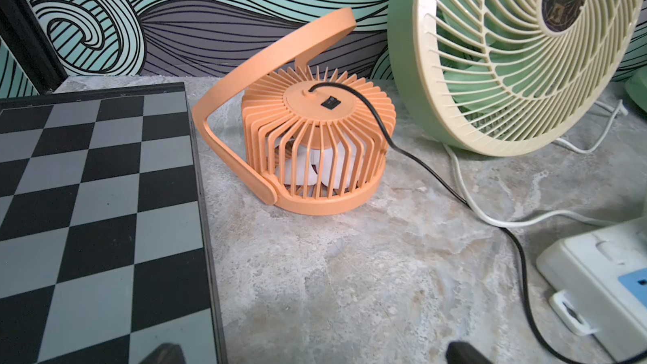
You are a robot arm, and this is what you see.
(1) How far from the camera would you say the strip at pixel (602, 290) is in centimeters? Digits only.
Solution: 16.7
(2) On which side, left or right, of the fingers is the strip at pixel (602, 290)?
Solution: right
